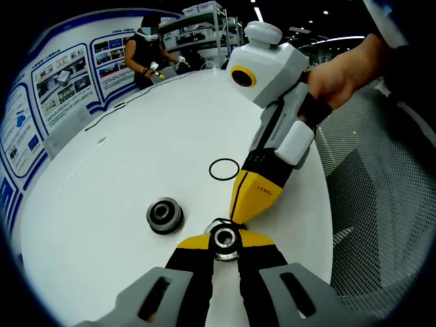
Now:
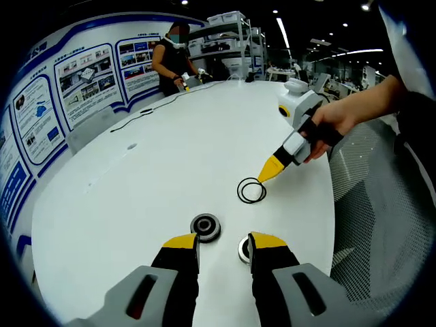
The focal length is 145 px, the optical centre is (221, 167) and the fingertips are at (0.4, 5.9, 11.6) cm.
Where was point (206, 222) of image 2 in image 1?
[164, 208]
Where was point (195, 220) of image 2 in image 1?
[152, 206]
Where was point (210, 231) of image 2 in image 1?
[168, 218]
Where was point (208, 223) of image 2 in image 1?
[166, 208]
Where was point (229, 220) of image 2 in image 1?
[196, 203]
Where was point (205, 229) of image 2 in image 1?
[162, 217]
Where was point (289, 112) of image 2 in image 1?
[255, 77]
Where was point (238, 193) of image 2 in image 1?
[211, 172]
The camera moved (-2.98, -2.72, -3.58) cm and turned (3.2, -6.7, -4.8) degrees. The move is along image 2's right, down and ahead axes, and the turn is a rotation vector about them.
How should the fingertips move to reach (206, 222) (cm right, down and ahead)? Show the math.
Match in image 1: (164, 208)
Lens distortion: too large to triangulate
Depth ≈ 18.9 cm
Right of the camera ≈ -2.1 cm
Down from the camera ≈ 7.7 cm
Offset = (right, down, depth) − fingertips = (-2.1, 7.7, 18.9) − (0.4, 5.9, 11.6) = (-2.5, 1.8, 7.3) cm
Between the fingers? no
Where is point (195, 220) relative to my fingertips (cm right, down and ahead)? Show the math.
Match in image 1: (152, 206)
Lens distortion: too large to triangulate
Depth ≈ 19.4 cm
Right of the camera ≈ -3.7 cm
Down from the camera ≈ 7.6 cm
Offset = (right, down, depth) − fingertips = (-3.7, 7.6, 19.4) − (0.4, 5.9, 11.6) = (-4.1, 1.7, 7.8) cm
Between the fingers? no
